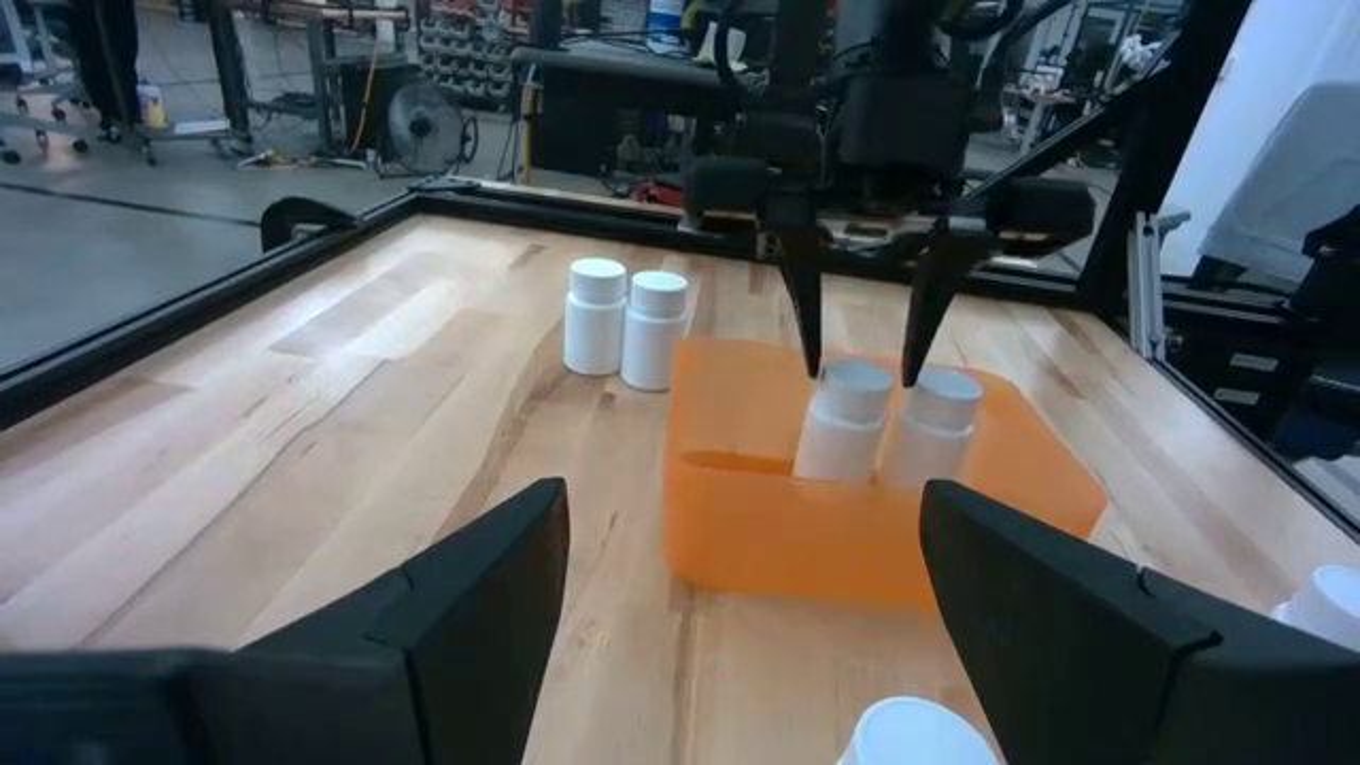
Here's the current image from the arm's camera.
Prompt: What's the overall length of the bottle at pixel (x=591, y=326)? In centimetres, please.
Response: 7.4 cm

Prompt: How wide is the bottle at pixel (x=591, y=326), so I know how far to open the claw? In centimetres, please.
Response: 3.7 cm

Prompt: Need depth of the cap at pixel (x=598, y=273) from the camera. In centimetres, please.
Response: 43.2 cm

